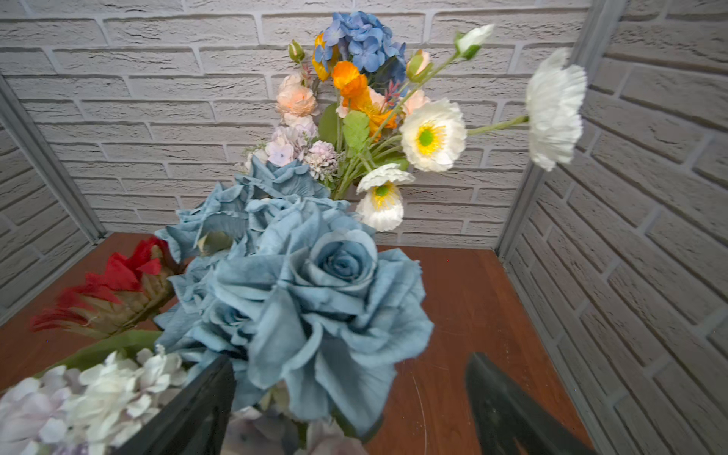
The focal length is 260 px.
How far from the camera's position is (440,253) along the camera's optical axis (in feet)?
2.24

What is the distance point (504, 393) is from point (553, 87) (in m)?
0.16

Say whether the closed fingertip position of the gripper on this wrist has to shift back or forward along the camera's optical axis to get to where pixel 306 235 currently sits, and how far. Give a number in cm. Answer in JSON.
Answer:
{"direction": "forward", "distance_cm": 3.1}

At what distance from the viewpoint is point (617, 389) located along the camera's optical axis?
1.304 ft

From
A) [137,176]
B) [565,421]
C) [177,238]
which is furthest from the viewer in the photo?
[137,176]

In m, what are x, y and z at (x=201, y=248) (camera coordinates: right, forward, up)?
(-0.091, 0.158, -0.015)

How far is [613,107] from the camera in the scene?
416 millimetres

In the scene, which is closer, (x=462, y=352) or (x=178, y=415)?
(x=178, y=415)

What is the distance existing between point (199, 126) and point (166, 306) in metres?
0.55

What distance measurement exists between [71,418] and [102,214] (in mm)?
926

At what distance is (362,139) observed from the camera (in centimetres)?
31.5

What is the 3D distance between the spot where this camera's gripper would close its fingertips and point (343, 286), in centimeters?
2.9

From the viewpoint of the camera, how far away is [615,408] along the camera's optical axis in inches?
15.70

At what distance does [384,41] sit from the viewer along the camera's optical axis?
0.38m

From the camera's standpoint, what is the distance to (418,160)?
19.4 centimetres

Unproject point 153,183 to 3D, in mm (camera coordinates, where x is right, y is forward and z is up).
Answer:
(-531, 697, 99)

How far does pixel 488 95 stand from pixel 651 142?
0.26 metres

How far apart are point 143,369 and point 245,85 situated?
55.5 cm

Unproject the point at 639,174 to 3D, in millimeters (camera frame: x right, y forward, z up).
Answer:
(423, 372, 65)

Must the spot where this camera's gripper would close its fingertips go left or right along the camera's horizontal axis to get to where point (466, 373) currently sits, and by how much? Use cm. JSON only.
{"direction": "right", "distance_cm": 4.7}

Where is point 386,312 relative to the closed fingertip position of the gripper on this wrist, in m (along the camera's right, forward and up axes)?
(0.017, 0.016, 0.014)

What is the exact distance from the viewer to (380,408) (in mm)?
94

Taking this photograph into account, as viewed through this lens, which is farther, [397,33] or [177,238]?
[397,33]

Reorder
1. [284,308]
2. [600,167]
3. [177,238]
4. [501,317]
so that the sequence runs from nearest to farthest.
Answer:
[284,308] < [177,238] < [600,167] < [501,317]

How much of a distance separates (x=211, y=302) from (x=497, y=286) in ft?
2.06

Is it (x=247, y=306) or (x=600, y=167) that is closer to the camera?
(x=247, y=306)

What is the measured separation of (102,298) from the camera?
0.497 ft
